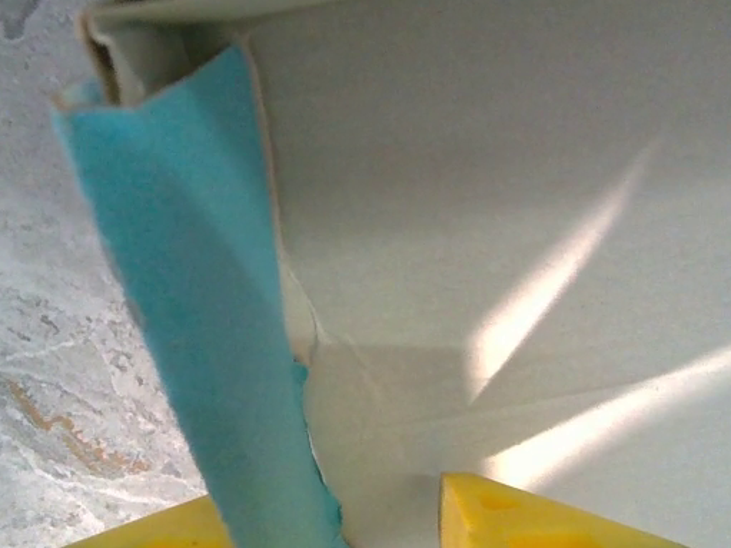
Checking: how far is pixel [441, 361] from my camera right now?
=> 11.2 centimetres.
How much distance separates the camera from pixel [70, 541]?
=> 11.9 centimetres.
Determine whether pixel [499, 203] is located at a distance greater than 6 centimetres from the camera. Reply YES or NO.
=> YES.
What is the Euclidean distance between pixel [70, 541] and pixel [730, 193]?
=> 15.6 centimetres.
Depth estimate for pixel [325, 218], please.
=> 10.5 centimetres.
